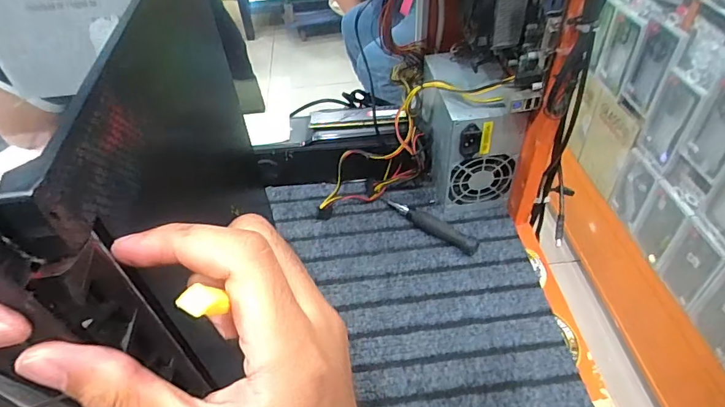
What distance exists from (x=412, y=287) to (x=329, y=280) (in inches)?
3.82

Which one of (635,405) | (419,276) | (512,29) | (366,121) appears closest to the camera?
(512,29)

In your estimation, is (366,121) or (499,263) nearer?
(499,263)

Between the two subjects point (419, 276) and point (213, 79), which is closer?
point (213, 79)

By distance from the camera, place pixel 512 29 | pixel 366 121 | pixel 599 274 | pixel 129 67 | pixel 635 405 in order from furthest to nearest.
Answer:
1. pixel 599 274
2. pixel 635 405
3. pixel 366 121
4. pixel 512 29
5. pixel 129 67

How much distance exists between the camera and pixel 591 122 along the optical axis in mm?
1210

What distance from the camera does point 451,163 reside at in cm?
53.4

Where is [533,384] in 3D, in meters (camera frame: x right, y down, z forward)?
(0.164, 0.174, 0.439)

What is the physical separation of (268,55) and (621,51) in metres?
2.121

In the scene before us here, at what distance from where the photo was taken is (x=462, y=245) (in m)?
0.532

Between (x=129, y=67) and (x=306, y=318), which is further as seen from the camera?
(x=129, y=67)

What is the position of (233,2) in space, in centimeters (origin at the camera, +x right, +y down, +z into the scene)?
(-73.8, -115.7, 263.2)

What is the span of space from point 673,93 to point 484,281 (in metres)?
0.671

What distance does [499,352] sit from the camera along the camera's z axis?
46.2cm

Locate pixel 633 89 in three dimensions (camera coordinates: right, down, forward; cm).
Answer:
(59.4, -25.1, 100.5)

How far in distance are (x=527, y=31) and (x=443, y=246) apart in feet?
0.828

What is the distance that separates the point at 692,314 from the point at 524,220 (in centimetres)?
60.5

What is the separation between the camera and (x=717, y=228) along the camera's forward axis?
2.713ft

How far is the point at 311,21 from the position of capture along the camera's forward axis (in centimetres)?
256.7

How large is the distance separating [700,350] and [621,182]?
1.310 feet

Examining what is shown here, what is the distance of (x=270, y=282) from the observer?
0.152m

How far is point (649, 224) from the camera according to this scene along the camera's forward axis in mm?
1016

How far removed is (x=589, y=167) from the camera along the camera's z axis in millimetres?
1269
